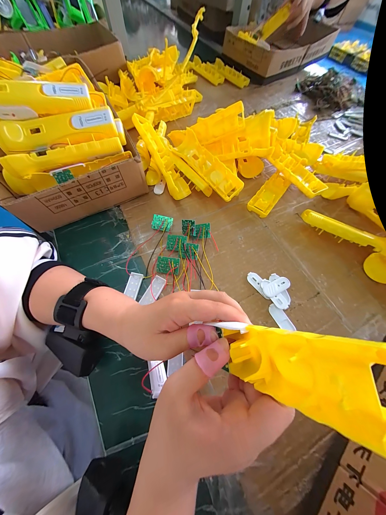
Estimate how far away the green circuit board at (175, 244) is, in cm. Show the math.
Endpoints: (166, 242), (187, 242)
Actual span ≈ 3.4 cm
Apparent span = 187 - 166 = 21 px
Focal length ≈ 170 px
Distance from the camera = focal length · actual span / apparent span = 170 · 3.4 / 21 = 27.5 cm
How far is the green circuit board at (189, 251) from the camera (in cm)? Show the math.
Endpoints: (178, 251), (198, 251)
Actual span ≈ 3.3 cm
Apparent span = 198 - 178 = 20 px
Distance from the camera = focal length · actual span / apparent span = 170 · 3.3 / 20 = 28.1 cm
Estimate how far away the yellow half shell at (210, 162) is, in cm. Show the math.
Endpoints: (173, 131), (237, 195)
Actual span ≈ 16.8 cm
Apparent span = √((237 - 173)² + (195 - 131)²) = 91 px
Distance from the camera = focal length · actual span / apparent span = 170 · 16.8 / 91 = 31.4 cm
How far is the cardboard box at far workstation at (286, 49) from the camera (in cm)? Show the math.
Endpoints: (221, 50), (335, 39)
Actual span ≈ 40.8 cm
Apparent span = √((335 - 221)² + (50 - 39)²) = 115 px
Distance from the camera = focal length · actual span / apparent span = 170 · 40.8 / 115 = 60.3 cm
